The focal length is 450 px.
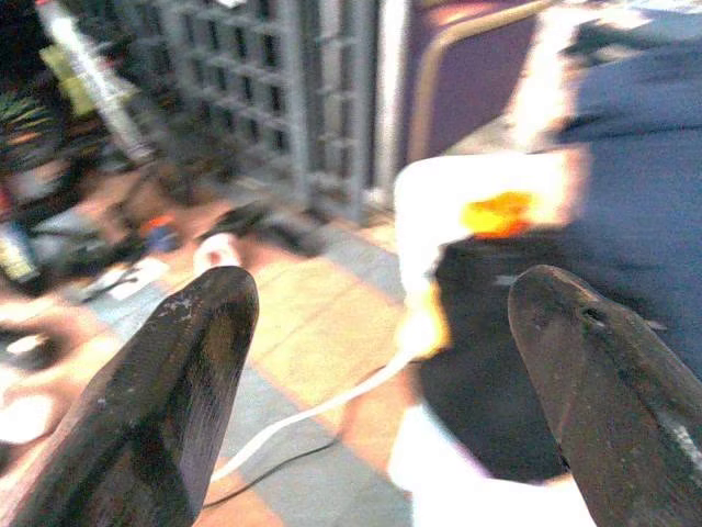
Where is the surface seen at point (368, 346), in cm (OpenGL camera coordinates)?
(2.9, -18.4, -100.5)

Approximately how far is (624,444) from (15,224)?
4.326 ft

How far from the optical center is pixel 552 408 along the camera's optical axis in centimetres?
8.7

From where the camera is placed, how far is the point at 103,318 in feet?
3.508

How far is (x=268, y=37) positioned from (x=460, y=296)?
109.9 cm

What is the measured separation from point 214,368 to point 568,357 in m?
0.063

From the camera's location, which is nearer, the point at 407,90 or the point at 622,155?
the point at 622,155

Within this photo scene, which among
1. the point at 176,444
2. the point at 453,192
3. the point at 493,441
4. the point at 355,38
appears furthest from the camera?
the point at 355,38

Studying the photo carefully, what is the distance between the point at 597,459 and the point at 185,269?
1.229 m

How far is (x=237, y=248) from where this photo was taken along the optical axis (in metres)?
1.204

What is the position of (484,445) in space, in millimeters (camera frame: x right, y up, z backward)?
(74, -104, -255)

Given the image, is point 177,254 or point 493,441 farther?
point 177,254

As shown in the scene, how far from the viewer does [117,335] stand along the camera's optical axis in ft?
3.391

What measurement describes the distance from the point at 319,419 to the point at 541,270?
2.826 feet

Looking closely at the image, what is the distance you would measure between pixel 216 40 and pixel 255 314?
1.391 meters

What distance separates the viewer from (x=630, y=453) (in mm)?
64

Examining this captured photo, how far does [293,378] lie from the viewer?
37.54 inches

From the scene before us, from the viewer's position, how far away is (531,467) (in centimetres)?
24.8

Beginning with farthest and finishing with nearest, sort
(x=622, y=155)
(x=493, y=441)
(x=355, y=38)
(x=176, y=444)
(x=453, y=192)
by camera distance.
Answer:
(x=355, y=38), (x=453, y=192), (x=493, y=441), (x=622, y=155), (x=176, y=444)

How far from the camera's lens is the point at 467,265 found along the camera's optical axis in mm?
281

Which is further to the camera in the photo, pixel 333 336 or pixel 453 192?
pixel 333 336

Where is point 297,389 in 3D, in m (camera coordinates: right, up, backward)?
(-0.120, -0.262, -0.934)

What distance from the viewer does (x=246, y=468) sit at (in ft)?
2.724
